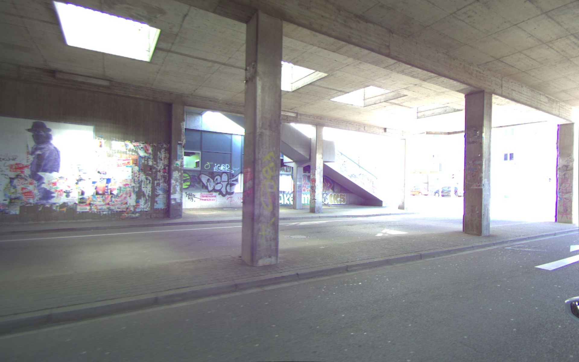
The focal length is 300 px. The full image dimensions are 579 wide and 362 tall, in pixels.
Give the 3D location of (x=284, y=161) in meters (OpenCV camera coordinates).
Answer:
(-0.44, -1.29, 18.17)

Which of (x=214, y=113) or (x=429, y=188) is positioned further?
(x=429, y=188)

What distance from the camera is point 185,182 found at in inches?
617

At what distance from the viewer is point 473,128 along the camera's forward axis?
864cm

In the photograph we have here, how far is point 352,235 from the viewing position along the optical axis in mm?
8529

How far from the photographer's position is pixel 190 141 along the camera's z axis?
1580 centimetres

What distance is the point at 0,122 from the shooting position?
9.37 metres

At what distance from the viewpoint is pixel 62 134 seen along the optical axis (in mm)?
10202

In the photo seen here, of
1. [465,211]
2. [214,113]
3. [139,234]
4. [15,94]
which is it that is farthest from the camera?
[214,113]

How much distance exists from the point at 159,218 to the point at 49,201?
3469mm

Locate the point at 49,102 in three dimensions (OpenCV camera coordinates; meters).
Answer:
(-8.17, -2.62, 10.00)

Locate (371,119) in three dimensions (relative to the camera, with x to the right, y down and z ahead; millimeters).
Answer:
(4402, -3359, 16376)

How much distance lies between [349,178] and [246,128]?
15.0 metres

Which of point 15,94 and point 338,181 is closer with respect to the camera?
point 15,94

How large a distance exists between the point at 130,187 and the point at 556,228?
15.2m

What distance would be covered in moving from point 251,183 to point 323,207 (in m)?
12.7

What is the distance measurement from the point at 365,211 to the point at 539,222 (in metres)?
7.36

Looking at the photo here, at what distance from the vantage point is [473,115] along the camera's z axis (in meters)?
8.69

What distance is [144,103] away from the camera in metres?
11.5

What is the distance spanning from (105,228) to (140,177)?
97.1 inches

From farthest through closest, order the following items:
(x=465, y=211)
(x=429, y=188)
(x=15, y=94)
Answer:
(x=429, y=188) > (x=15, y=94) > (x=465, y=211)

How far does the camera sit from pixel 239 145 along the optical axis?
5166 mm

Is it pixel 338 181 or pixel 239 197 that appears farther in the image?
pixel 338 181
